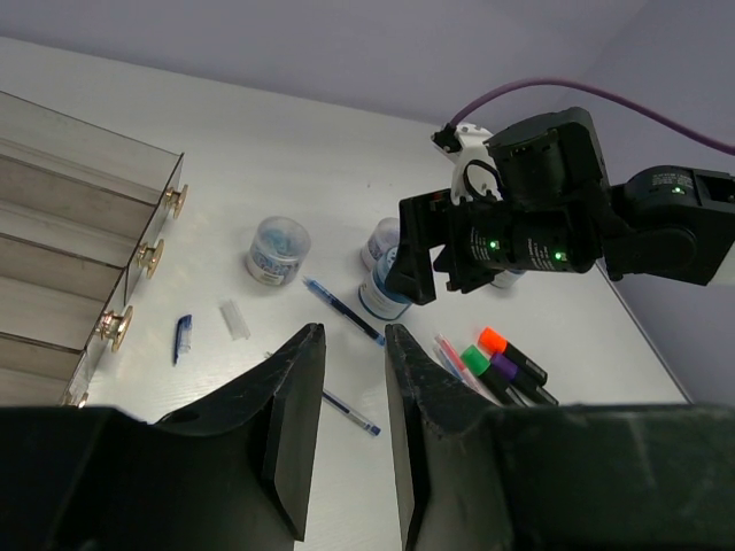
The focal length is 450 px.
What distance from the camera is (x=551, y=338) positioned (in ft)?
2.174

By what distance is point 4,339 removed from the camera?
305mm

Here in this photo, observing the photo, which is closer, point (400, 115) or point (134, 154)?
point (134, 154)

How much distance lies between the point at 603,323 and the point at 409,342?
2.417 feet

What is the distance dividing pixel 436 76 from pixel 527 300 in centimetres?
43.1

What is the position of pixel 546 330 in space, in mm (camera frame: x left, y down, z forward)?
(-262, 72, 668)

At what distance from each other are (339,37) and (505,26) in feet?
0.976

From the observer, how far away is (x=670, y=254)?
11.48 inches

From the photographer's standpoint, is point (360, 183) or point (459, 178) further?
point (360, 183)

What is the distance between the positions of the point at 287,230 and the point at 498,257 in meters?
0.232

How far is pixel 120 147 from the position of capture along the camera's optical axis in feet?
1.506

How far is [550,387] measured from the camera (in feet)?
1.979

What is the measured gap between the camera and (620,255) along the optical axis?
1.008ft

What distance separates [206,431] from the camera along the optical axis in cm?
6.2

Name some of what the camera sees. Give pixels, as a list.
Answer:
- clear tub [279,249]

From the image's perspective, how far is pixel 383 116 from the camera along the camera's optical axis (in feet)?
2.674

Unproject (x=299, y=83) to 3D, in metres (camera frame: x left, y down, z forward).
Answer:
(0.116, -0.322, 0.725)

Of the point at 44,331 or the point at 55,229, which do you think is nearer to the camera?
the point at 44,331
